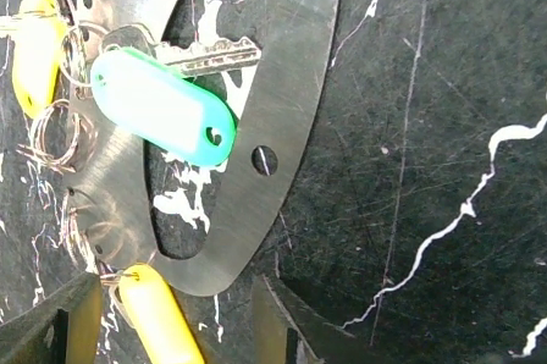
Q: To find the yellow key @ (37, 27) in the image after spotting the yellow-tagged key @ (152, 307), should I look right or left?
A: left
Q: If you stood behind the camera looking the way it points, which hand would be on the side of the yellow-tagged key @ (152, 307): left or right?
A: left
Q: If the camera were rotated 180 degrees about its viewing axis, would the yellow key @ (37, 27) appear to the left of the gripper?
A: no
